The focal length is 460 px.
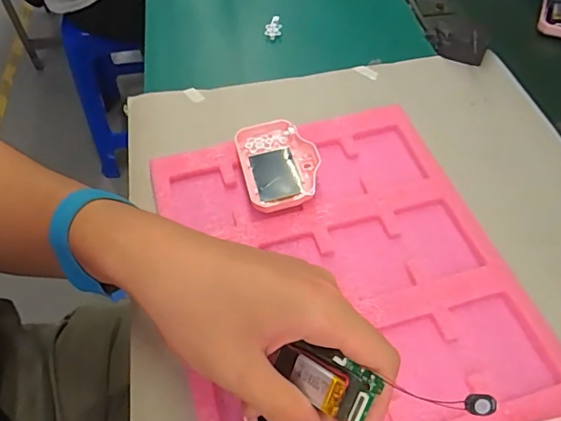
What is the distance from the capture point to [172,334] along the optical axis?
0.22 meters

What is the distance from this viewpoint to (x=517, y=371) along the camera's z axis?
28.1cm

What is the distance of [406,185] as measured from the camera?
371 mm

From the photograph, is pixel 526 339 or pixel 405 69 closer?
pixel 526 339

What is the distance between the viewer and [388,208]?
1.176 ft

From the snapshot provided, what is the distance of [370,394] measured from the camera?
221 mm

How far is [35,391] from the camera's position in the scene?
39.6cm

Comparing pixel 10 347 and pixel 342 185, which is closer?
pixel 342 185

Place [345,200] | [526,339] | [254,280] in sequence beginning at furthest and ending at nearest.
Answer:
[345,200] → [526,339] → [254,280]

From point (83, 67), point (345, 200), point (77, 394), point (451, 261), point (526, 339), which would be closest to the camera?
point (526, 339)

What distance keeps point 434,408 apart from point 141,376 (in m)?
0.19

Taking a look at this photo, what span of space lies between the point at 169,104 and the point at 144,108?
0.95 inches

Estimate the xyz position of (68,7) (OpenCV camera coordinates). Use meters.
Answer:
(-0.438, -0.420, 0.977)

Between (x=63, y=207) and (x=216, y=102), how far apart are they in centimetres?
23.2

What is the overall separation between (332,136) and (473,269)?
0.537ft

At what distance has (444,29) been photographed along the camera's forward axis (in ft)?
1.58

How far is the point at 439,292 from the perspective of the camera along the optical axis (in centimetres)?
31.4

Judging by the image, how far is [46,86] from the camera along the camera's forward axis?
172.8 centimetres

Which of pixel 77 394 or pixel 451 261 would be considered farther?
pixel 77 394

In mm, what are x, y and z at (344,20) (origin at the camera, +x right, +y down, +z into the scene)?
(82, -244, 605)

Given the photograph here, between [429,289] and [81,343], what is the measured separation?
0.33m

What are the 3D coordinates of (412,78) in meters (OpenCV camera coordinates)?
(0.134, -0.133, 0.474)

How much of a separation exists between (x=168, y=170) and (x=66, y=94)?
1561 millimetres
